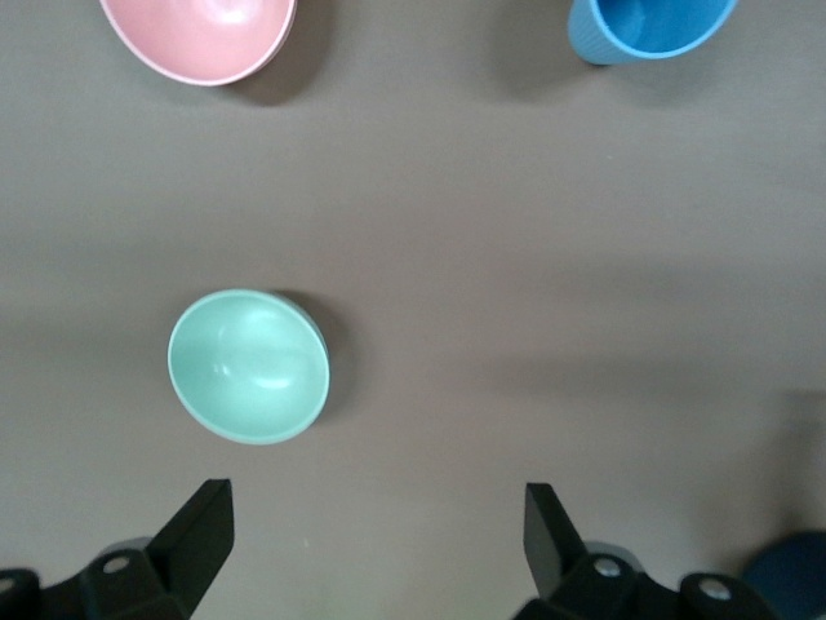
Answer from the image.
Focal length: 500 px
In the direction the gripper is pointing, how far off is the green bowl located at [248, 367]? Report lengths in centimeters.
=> 29.7
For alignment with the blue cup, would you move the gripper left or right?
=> right
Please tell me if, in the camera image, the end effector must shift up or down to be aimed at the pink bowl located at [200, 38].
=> up
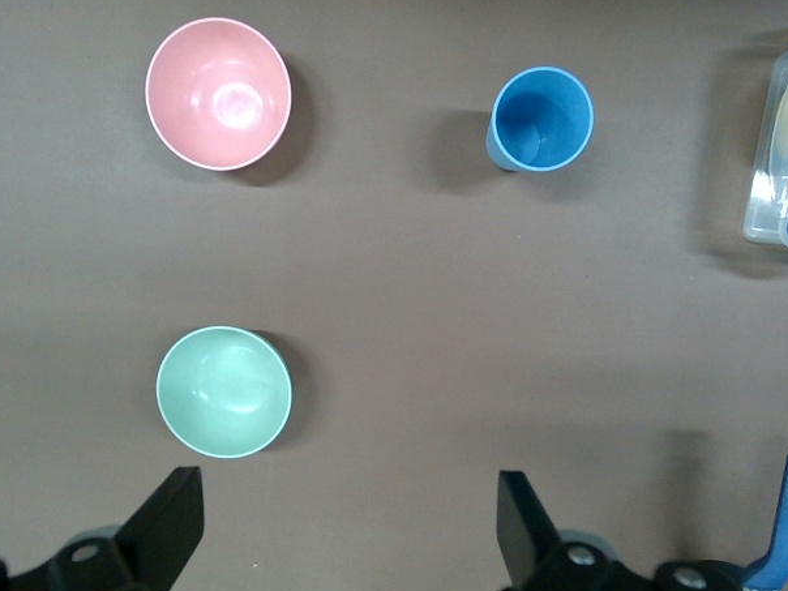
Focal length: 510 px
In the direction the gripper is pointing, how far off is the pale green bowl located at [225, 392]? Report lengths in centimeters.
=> 37.6
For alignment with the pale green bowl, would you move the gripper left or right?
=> left
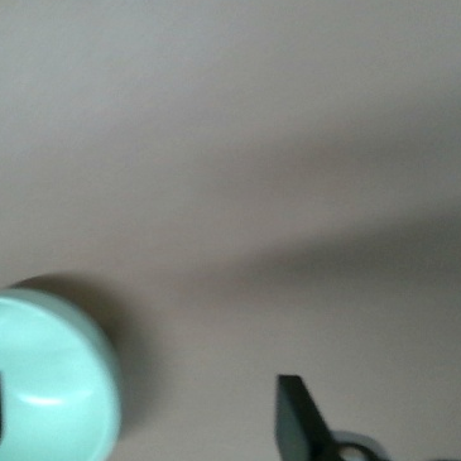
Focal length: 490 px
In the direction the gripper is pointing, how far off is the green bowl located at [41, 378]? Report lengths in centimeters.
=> 15.5
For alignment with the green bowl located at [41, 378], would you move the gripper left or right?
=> left
